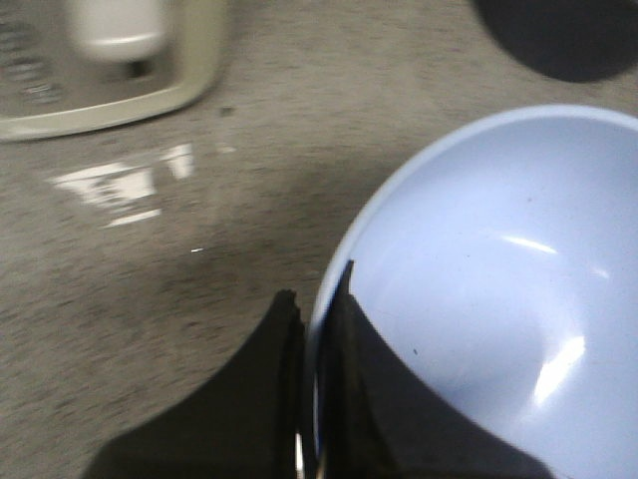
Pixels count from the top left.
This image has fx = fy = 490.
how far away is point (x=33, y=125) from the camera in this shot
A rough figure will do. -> 23 cm
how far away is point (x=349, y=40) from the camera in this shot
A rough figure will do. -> 32 cm
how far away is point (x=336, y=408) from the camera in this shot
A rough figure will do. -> 9 cm
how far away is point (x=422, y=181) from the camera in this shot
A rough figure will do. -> 15 cm
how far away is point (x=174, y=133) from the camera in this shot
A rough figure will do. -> 28 cm
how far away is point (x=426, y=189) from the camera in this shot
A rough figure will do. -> 15 cm
